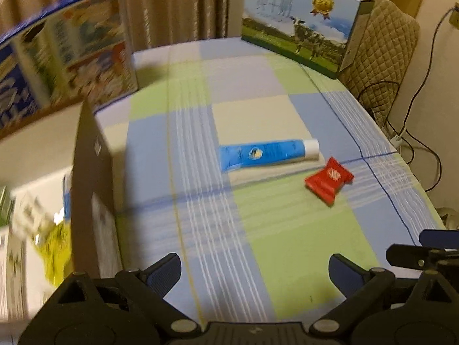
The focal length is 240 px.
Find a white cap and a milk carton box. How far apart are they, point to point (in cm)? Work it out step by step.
White cap: at (311, 149), depth ≈ 33.3 cm
Milk carton box: at (304, 32), depth ≈ 43.9 cm
Offset across the image ≈ 29.4 cm
Depth offset = 43.9 - 33.3 = 10.6 cm
Total distance = √(offset across the image² + depth offset²) = √(29.4² + 10.6²) = 31.3 cm
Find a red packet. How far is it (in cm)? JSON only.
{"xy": [329, 180], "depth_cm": 31.4}
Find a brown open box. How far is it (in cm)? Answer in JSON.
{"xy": [93, 192], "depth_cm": 20.7}
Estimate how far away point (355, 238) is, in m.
0.29
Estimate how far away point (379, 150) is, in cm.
38.7
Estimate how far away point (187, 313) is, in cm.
22.9
